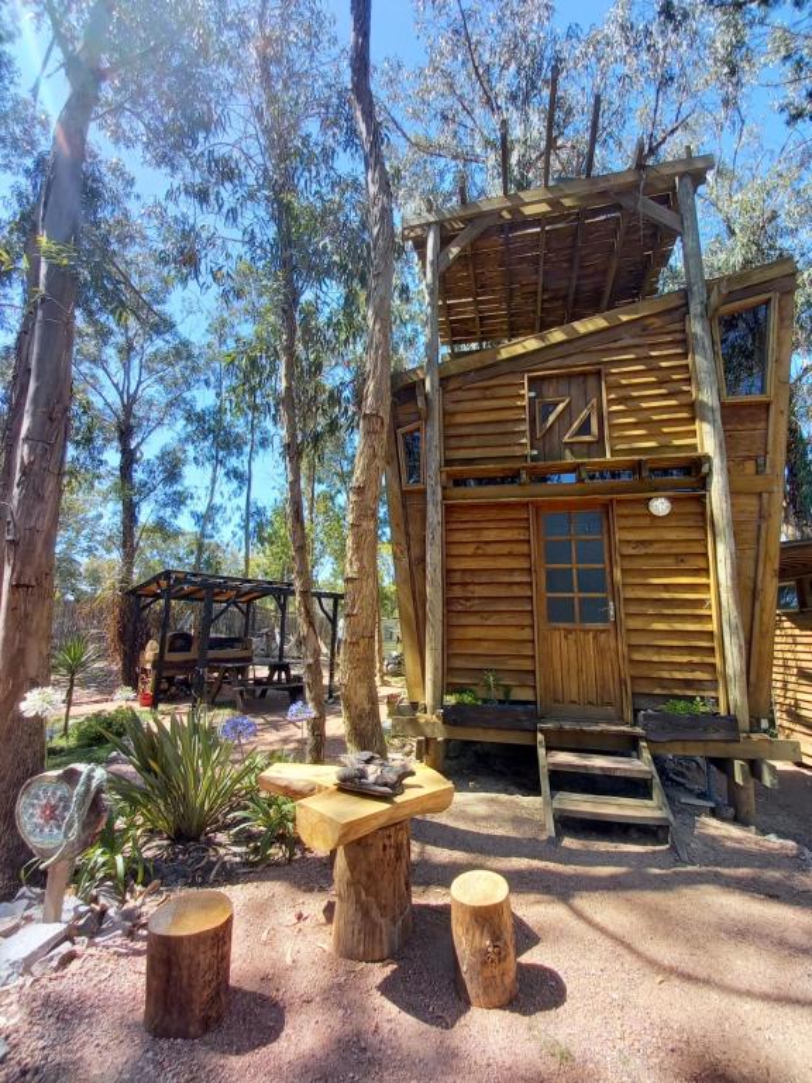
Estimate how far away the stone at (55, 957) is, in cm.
251.1
